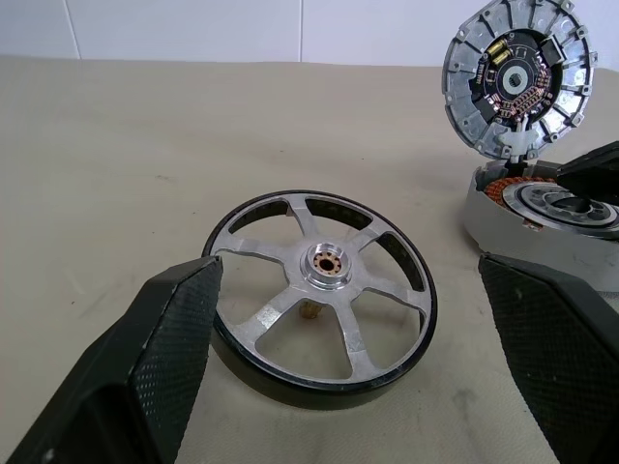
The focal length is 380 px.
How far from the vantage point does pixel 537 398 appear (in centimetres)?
7.6

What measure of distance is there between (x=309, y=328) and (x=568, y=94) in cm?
20.9

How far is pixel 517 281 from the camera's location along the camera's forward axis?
83 mm

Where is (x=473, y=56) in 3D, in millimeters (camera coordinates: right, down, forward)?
(94, -103, 214)

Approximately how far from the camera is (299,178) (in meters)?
0.251

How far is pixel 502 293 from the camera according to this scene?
90 mm

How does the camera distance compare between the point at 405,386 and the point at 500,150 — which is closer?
the point at 405,386

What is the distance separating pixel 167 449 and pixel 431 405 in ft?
0.282

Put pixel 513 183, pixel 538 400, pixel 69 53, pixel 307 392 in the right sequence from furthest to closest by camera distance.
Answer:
pixel 69 53 → pixel 513 183 → pixel 307 392 → pixel 538 400

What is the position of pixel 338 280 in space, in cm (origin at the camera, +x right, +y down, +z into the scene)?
(1.0, 1.5, 13.0)

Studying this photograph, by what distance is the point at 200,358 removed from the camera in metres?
0.087

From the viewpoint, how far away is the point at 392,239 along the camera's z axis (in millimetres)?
158

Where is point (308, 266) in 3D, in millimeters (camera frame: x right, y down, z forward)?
(0, 10, 131)

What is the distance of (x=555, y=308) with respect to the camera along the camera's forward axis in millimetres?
71

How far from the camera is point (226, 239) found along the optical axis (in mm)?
138

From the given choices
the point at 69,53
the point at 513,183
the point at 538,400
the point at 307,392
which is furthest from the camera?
the point at 69,53

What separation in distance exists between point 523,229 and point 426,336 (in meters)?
0.085

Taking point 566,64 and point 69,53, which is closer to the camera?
point 566,64

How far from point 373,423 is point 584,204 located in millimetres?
156

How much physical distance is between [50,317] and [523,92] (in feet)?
0.876

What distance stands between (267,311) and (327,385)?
0.029 metres

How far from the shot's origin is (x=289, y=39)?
617 mm

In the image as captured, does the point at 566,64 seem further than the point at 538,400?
Yes
